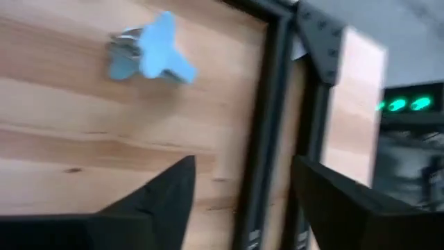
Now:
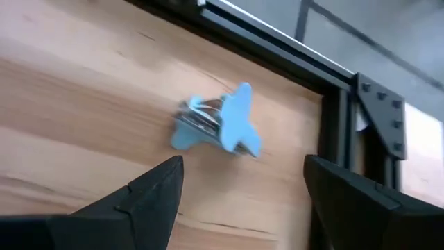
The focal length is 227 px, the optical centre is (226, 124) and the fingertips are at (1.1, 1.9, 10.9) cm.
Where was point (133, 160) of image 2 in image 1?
[75, 92]
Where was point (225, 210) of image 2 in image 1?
[168, 132]
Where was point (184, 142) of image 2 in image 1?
[121, 73]
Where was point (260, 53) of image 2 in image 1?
out of view
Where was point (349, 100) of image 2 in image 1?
[289, 28]
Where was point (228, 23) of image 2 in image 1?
out of view
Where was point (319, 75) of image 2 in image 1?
[258, 3]
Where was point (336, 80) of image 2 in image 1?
[276, 8]
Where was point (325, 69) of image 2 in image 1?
out of view
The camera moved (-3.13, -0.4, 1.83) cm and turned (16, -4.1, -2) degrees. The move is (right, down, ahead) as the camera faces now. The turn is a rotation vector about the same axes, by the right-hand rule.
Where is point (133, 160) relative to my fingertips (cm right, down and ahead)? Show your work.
Same point in image 1: (75, 92)
Lens distortion: small
Corrected for the turn = (75, 92) rotated by (-16, 4.1, 2) degrees = (98, 151)
Disparity in x = 98 - 133 = -35 px
Pixels from centre = 98 - 226 = -128 px
Depth = (focal length × move right - pixels from centre × move ahead) / disparity = (227 × (-3.13) - (-128) × 1.83) / (-35) = (-710.51 - (-234.24)) / (-35) = -476.27 / (-35) = 13.6 cm
Right of the camera = (x - centre x) × depth / focal length = (133 - 226) × 13.6 / 227 = -5.6 cm
Down from the camera = (y - centre y) × depth / focal length = (160 - 124) × 13.6 / 227 = 2.2 cm
From the fingertips = (right, down, depth) - fingertips = (-5.6, 2.2, 13.6) - (1.1, 1.9, 10.9) = (-6.7, 0.3, 2.7) cm
Is that point where the fingertips would close? no
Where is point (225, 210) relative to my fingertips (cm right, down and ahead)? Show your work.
Same point in image 1: (168, 132)
Lens distortion: small
Corrected for the turn = (168, 132) rotated by (-16, 4.1, 2) degrees = (181, 195)
Disparity in x = 181 - 225 = -44 px
Pixels from centre = 181 - 226 = -45 px
Depth = (focal length × move right - pixels from centre × move ahead) / disparity = (227 × (-3.13) - (-45) × 1.83) / (-44) = (-710.51 - (-82.35)) / (-44) = -628.16 / (-44) = 14.3 cm
Right of the camera = (x - centre x) × depth / focal length = (225 - 226) × 14.3 / 227 = -0.1 cm
Down from the camera = (y - centre y) × depth / focal length = (210 - 124) × 14.3 / 227 = 5.4 cm
From the fingertips = (right, down, depth) - fingertips = (-0.1, 5.4, 14.3) - (1.1, 1.9, 10.9) = (-1.2, 3.5, 3.4) cm
Is that point where the fingertips would close? no
